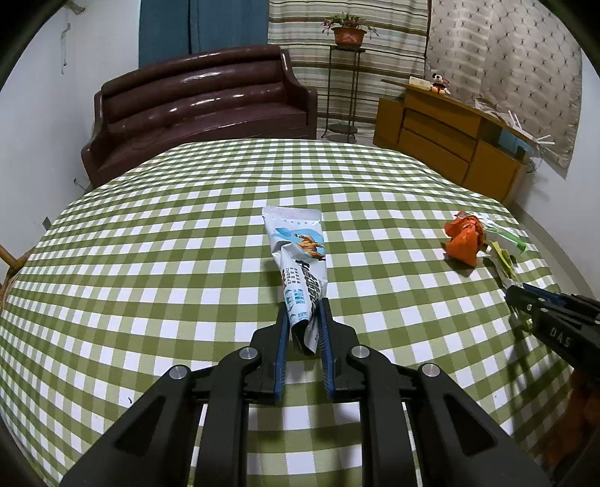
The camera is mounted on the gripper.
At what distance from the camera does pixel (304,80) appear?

169.2 centimetres

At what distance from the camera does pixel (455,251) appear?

16.6 centimetres

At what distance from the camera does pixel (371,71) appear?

151.2 centimetres

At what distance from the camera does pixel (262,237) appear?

19.5 centimetres

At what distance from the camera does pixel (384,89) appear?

160.9 centimetres

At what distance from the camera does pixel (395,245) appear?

19.1 centimetres

